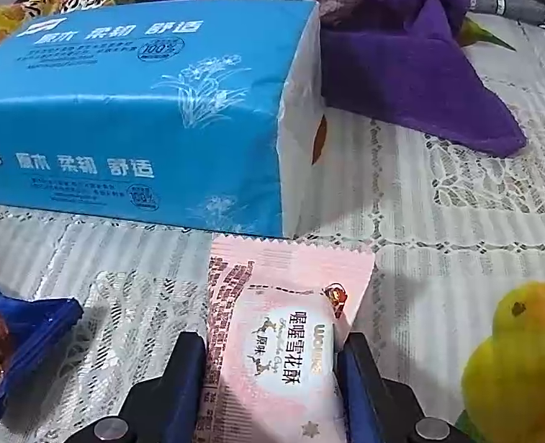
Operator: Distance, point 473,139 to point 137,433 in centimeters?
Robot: I get 17.8 cm.
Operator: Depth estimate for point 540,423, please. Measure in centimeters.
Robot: I'd estimate 10.4 cm.
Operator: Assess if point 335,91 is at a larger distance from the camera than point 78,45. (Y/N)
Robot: Y
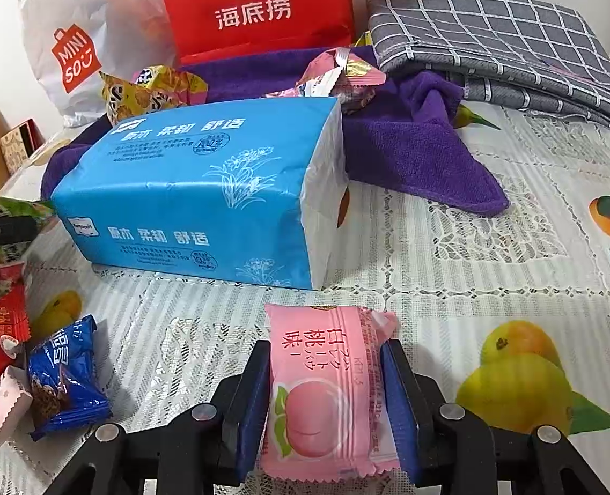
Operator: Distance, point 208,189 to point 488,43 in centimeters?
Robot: I get 34.1 cm.
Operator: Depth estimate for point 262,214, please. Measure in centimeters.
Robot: I'd estimate 12.2 cm.
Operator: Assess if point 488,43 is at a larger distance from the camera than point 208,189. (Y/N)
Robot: Y
